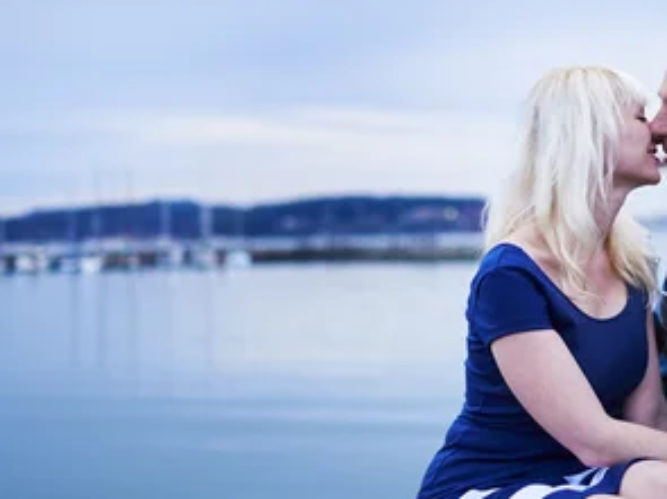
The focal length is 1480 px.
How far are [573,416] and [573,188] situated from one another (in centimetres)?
32

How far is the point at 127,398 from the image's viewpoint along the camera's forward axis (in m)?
17.7

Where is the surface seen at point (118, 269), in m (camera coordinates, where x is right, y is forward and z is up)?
(-11.52, 80.95, -1.07)

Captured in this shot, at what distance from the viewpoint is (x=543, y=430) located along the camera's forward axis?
6.70 ft

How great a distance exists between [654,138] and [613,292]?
0.80 ft

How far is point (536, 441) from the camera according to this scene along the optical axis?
205 centimetres

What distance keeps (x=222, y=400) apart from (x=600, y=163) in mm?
14945

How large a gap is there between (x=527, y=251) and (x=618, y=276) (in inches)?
7.2

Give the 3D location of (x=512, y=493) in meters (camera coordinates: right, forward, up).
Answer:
(0.24, 1.97, -0.33)

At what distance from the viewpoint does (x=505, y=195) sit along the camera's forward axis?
213cm

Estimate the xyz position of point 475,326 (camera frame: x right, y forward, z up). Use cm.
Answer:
(20, 205, -11)

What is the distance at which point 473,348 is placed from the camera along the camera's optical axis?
6.77 feet

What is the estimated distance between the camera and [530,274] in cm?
200

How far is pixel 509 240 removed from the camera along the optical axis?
6.79 feet

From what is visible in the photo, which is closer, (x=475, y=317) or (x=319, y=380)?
(x=475, y=317)

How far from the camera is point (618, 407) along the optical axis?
2141 mm

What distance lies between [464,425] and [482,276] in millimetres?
222

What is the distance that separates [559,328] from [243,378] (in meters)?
17.0

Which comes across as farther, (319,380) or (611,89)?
(319,380)

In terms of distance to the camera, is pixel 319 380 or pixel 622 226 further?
pixel 319 380

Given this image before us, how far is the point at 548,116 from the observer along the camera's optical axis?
203 cm
